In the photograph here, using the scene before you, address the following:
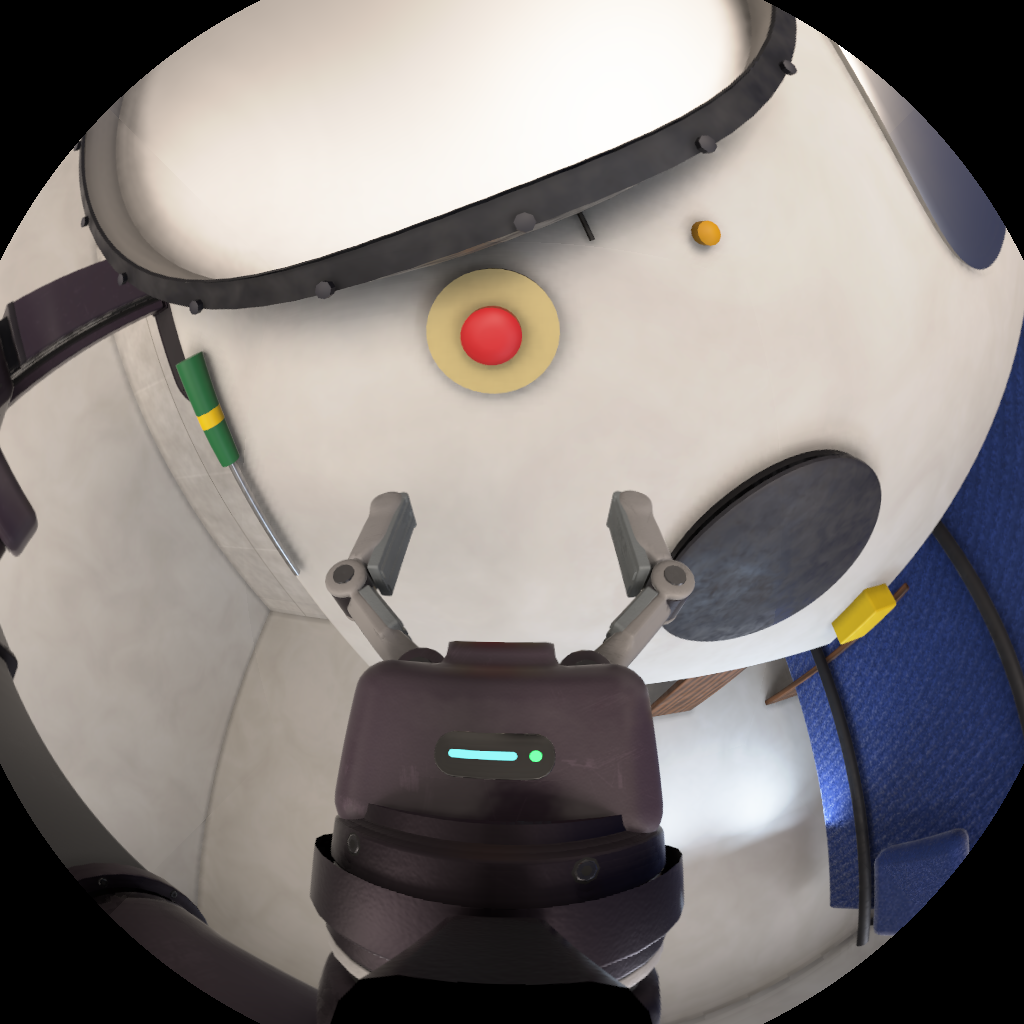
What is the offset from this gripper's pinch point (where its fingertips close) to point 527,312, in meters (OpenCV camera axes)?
(0.016, -0.193, 0.178)

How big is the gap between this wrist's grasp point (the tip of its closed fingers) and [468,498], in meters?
0.37

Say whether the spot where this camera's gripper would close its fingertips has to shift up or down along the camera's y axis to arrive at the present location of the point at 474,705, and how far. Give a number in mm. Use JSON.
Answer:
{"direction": "down", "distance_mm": 34}

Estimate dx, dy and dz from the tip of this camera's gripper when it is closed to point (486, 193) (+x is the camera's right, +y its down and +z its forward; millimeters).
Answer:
(-23, -289, 98)

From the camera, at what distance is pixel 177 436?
1187mm

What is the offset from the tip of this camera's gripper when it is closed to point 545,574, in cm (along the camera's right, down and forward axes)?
(6.0, 11.3, 48.3)

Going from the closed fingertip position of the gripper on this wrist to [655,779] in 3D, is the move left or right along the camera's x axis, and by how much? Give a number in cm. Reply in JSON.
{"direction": "right", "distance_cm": 2.4}

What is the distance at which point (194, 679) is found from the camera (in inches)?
53.49

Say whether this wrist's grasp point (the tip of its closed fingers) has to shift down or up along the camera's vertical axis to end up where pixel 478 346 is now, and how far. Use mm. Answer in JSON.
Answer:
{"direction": "up", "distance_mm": 156}

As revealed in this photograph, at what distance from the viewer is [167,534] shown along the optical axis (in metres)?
1.32

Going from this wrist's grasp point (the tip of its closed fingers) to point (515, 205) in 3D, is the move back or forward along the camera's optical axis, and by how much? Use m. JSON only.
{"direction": "forward", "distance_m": 0.056}

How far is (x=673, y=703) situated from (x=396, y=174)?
2.18m

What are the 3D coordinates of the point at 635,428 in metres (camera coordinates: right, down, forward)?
(0.155, -0.105, 0.404)

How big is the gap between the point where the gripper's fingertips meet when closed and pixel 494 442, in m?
0.32

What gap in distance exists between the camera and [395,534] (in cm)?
10.4

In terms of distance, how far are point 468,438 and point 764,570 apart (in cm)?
59.5

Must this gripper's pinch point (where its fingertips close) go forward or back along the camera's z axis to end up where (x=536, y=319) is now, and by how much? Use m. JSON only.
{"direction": "forward", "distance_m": 0.182}

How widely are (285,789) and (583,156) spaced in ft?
9.08

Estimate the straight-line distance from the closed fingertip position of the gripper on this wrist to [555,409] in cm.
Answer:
30.1

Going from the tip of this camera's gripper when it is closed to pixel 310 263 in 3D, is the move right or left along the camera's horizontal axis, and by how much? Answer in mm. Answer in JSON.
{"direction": "left", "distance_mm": 162}
